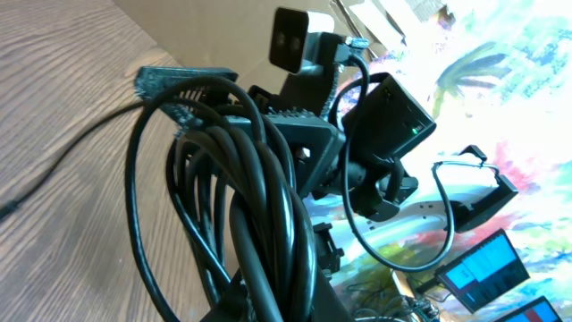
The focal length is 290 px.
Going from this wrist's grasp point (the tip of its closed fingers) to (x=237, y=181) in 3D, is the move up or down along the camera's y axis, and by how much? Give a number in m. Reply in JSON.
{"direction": "up", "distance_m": 0.028}

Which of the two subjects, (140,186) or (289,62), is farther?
(140,186)

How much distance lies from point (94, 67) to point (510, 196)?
721 millimetres

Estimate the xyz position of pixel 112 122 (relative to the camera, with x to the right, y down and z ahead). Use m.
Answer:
(-0.289, -0.065, 0.477)

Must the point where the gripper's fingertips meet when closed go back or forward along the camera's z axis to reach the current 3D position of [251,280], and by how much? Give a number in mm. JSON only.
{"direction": "back", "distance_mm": 29}

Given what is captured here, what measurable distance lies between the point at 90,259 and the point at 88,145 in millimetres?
171

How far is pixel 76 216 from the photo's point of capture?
340 millimetres

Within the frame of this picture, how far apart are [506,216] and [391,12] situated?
40.40 inches

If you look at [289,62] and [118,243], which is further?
[118,243]

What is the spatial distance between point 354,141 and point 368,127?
0.018 m

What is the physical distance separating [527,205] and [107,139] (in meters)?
1.518

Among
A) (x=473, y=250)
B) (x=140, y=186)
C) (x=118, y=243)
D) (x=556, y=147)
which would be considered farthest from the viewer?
(x=473, y=250)

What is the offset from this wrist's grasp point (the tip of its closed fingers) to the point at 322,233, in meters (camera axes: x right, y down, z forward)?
(0.057, 0.081, 0.365)

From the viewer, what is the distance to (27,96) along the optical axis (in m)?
0.379

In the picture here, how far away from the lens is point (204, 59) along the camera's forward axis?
819 millimetres

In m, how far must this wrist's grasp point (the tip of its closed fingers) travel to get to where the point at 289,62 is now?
0.154

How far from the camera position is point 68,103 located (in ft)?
1.394

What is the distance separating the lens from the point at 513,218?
49.04 inches

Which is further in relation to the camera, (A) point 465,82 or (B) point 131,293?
(A) point 465,82

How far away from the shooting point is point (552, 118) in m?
1.003

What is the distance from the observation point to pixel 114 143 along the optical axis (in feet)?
1.487

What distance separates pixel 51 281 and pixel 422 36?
0.955m

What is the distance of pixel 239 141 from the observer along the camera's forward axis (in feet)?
0.297

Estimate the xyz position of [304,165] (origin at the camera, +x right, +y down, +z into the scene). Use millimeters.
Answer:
(10, 2, 169)

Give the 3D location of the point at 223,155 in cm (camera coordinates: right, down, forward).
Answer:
(-2.0, -0.2, 9.2)

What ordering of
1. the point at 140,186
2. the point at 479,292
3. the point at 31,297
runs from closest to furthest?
the point at 31,297 → the point at 140,186 → the point at 479,292

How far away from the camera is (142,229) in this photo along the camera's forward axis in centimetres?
40.3
